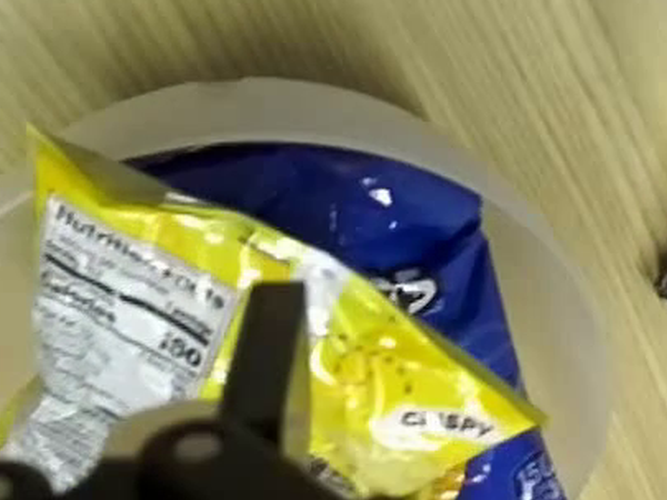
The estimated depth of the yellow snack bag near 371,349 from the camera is 0.262 m.
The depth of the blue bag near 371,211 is 0.320 m.
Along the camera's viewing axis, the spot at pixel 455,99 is 0.379 m out.
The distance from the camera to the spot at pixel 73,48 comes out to 0.360 m.
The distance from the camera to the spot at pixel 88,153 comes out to 0.271 m.
